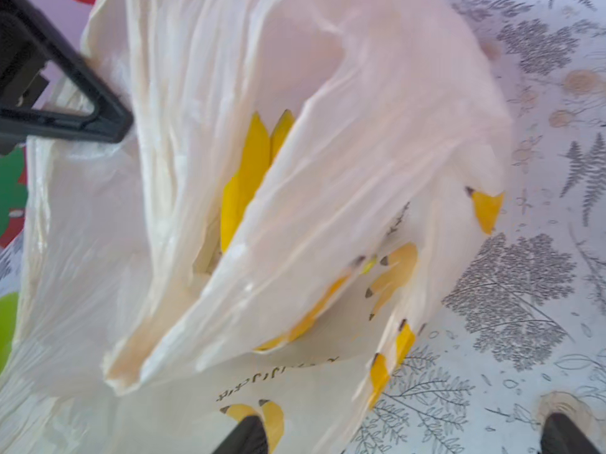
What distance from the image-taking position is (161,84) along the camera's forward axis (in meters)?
0.175

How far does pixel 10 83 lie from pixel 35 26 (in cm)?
2.7

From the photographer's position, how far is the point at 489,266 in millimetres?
286

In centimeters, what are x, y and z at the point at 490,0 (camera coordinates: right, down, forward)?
(20.1, -23.1, 40.9)

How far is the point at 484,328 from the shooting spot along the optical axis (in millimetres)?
270

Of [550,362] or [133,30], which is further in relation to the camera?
[550,362]

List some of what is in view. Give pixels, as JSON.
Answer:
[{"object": "plastic bag", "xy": [266, 53]}]

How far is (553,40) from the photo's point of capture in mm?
342

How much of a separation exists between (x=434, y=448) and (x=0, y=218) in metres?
0.716

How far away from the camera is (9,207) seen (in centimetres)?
73.9

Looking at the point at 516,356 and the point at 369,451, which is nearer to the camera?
the point at 516,356

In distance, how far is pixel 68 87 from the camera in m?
0.234

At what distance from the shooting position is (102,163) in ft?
0.767

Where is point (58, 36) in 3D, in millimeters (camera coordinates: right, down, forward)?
(-105, -81, 214)

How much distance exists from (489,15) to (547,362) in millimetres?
337

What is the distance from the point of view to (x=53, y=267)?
239mm

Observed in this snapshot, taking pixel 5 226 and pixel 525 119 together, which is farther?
pixel 5 226

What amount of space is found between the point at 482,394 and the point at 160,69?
0.794ft
